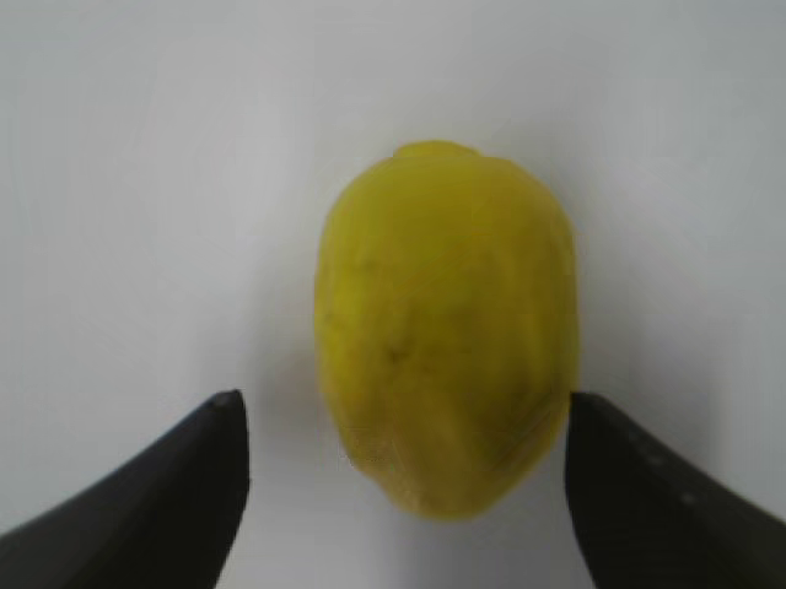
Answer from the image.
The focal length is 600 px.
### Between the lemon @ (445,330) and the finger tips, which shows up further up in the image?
the lemon @ (445,330)

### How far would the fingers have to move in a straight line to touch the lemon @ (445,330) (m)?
0.031 metres

